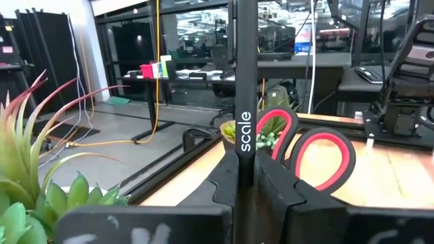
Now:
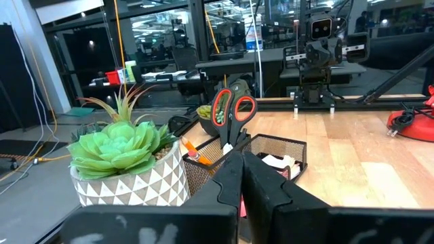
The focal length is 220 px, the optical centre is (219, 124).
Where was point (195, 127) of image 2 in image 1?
[217, 147]
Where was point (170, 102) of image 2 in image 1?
[204, 102]
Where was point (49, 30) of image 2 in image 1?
[100, 21]
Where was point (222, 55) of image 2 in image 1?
[265, 55]
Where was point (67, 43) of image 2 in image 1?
[114, 35]
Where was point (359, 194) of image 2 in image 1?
out of view
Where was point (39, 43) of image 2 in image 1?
[89, 33]
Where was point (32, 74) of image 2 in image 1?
[78, 61]
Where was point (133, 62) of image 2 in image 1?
[169, 57]
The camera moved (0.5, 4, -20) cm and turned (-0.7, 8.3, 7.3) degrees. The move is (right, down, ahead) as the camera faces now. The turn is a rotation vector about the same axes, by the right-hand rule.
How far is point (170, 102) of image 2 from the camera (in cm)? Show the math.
Same point in image 1: (204, 102)
Lens distortion: small
With the camera's turn undone = (204, 102) rotated by (0.7, -8.3, -7.3) degrees = (169, 103)
Shift in x = 169 - 170 = -1 px, too small to triangulate
Depth ≈ 385.8 cm
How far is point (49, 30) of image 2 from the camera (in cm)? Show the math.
Same point in image 1: (100, 21)
Lens distortion: small
With the camera's turn undone = (100, 21) rotated by (0.7, -8.3, -7.3) degrees = (40, 27)
Shift in x = 40 - 49 = -9 px, too small to triangulate
Depth ≈ 408.2 cm
